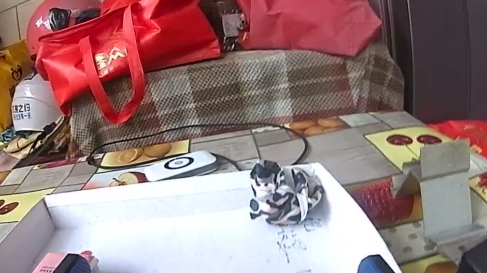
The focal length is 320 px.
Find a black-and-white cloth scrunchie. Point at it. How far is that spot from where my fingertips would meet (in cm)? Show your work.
Where the fingertips would meet: pixel (226, 252), depth ~ 12.9 cm
Black-and-white cloth scrunchie: pixel (286, 193), depth ~ 26.0 cm
Ahead = object depth - fingertip depth = 26.0 - 12.9 = 13.1 cm
Right of the fingertips ~ 5.0 cm
Down from the fingertips ~ -1.3 cm
Total distance = sqrt(ahead**2 + right**2 + down**2) = sqrt(13.1**2 + 5.0**2 + (-1.3)**2) = 14.1 cm
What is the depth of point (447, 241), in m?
0.20
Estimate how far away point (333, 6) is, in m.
0.52
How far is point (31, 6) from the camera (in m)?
0.82
